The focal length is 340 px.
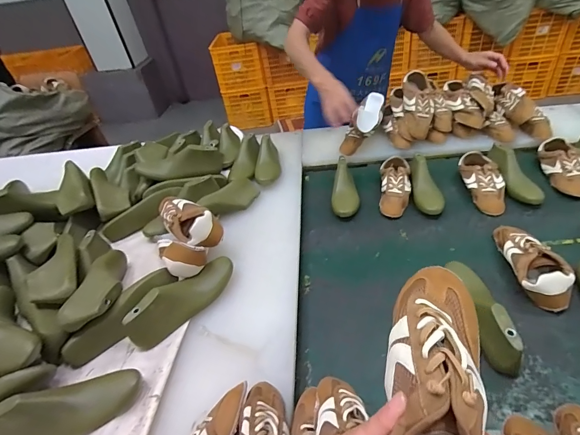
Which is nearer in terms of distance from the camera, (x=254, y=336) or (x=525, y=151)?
(x=254, y=336)

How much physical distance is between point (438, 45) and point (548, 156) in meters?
0.607

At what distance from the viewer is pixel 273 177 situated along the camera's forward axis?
44.02 inches

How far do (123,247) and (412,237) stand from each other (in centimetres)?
77.4

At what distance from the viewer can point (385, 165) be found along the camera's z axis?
1079 millimetres

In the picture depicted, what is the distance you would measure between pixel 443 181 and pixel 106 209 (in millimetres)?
990

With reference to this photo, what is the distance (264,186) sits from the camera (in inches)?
42.85

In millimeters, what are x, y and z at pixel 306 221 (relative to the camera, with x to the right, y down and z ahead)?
(49, 12, 1004)

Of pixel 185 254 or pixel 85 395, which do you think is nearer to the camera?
pixel 85 395

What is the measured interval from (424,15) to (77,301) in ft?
4.749

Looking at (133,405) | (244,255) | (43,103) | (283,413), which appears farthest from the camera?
(43,103)

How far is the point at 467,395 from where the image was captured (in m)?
0.237

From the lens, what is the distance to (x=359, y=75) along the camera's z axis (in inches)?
52.32

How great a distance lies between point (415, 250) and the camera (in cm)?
86.0

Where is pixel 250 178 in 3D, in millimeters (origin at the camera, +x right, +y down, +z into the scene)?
(-123, -123, 1100)

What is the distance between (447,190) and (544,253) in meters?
0.352

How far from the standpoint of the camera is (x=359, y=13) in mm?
1189

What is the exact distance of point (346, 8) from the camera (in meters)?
1.172

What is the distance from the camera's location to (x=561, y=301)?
2.166ft

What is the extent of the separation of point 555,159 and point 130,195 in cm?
128.0

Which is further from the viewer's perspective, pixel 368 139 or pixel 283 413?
pixel 368 139

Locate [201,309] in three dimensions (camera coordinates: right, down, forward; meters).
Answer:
(-0.187, 0.196, 0.743)

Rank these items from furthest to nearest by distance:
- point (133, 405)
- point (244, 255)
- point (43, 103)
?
point (43, 103), point (244, 255), point (133, 405)
